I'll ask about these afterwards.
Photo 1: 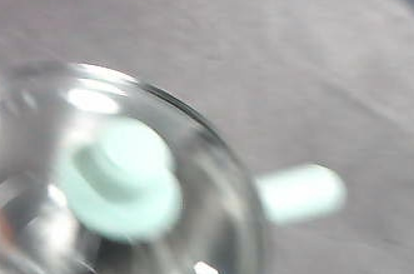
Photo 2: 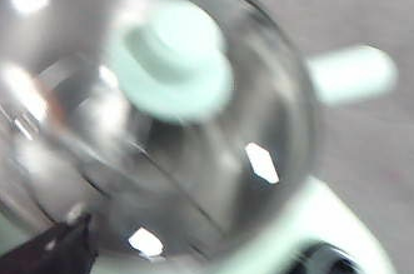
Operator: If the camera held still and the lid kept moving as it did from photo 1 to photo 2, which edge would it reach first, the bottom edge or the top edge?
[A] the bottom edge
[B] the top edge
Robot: [B] the top edge
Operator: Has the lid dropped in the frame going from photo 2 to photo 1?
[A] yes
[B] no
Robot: [A] yes
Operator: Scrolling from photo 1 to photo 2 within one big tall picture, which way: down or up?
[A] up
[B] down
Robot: [B] down
